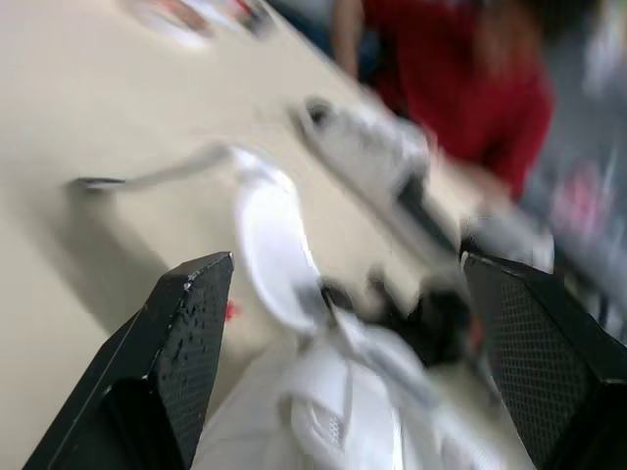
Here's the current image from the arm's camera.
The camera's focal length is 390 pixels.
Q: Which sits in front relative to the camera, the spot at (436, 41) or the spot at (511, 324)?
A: the spot at (511, 324)
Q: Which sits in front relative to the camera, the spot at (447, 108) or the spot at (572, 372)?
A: the spot at (572, 372)
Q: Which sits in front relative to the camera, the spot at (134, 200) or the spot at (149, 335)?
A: the spot at (149, 335)
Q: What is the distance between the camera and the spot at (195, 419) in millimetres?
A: 73mm
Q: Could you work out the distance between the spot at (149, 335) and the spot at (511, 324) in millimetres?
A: 70mm
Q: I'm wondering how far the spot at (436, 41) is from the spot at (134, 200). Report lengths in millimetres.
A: 829mm
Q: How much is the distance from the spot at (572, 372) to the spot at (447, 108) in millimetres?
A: 928mm
